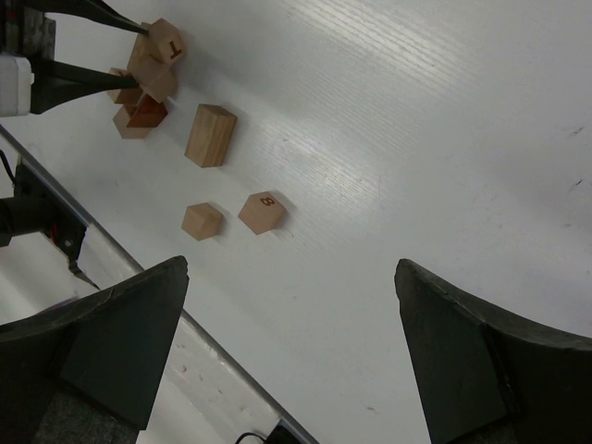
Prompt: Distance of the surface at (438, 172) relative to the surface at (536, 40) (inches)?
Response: About 4.3 inches.

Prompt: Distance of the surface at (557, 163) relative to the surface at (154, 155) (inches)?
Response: About 16.7 inches.

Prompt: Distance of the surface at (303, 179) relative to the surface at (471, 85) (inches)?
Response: About 6.5 inches.

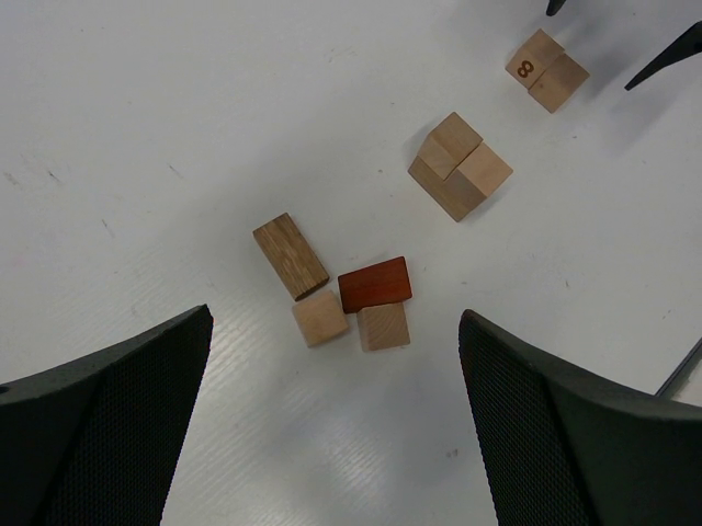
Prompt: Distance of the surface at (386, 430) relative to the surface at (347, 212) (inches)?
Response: About 6.6 inches.

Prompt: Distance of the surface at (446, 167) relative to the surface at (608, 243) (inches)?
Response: About 6.7 inches.

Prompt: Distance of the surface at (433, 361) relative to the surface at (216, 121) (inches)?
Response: About 10.0 inches.

